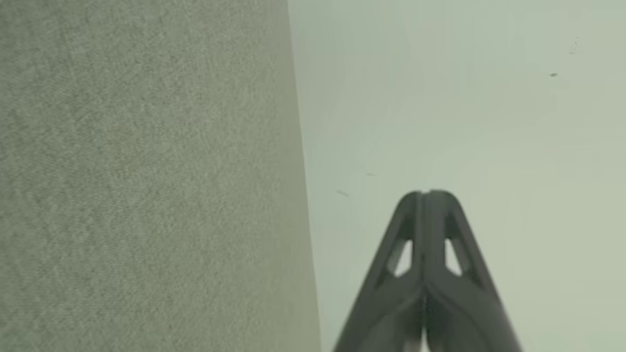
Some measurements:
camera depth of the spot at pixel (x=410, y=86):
57.2cm
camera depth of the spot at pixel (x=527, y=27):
50.2cm
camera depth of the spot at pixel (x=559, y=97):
52.8cm
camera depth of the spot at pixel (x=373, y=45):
56.1cm
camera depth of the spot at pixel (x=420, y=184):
61.9cm
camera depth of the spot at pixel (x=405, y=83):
57.2cm
